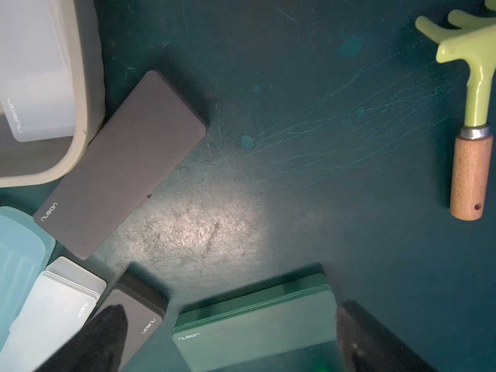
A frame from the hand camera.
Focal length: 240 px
in the image, relative to the wooden handle, is the green case at (279, 319) left or right?
left
Which vertical direction in the image should the gripper move in to avoid contact with the wooden handle?
down
Does forward motion of 7.2 in put the gripper's fingertips on the near side of the point level with the wooden handle?
no
